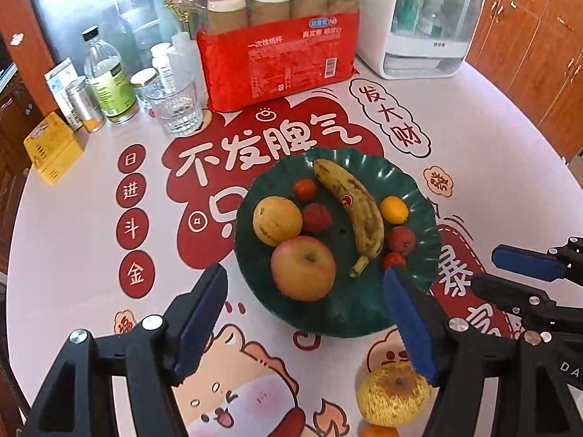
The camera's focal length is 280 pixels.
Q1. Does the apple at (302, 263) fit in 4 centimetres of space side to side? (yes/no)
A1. no

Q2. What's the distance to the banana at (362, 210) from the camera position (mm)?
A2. 302 millimetres or so.

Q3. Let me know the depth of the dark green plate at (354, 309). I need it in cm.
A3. About 26.8 centimetres.

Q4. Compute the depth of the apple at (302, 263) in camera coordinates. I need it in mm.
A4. Maybe 246 millimetres.

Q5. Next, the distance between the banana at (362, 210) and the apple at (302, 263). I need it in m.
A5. Roughly 0.098 metres in a straight line.

